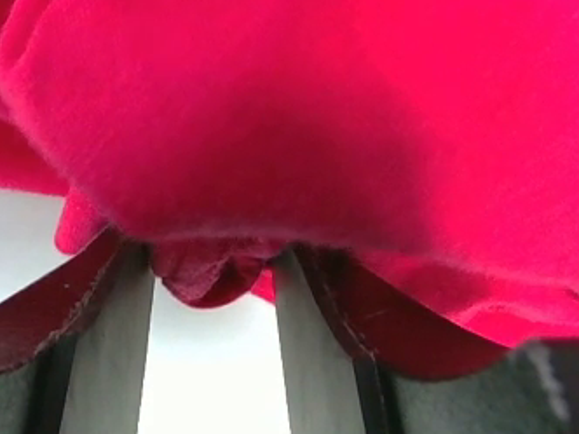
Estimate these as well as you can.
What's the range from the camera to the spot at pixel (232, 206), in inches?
Approximately 3.6 inches.
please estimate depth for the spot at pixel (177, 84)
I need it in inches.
Approximately 3.3 inches.
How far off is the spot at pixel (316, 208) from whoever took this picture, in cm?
Approximately 9.2 centimetres.
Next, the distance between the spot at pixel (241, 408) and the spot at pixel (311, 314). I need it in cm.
Approximately 9.6 centimetres.
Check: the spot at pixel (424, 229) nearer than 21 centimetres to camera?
Yes.
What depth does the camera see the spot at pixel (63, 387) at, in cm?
Approximately 6.5 centimetres.
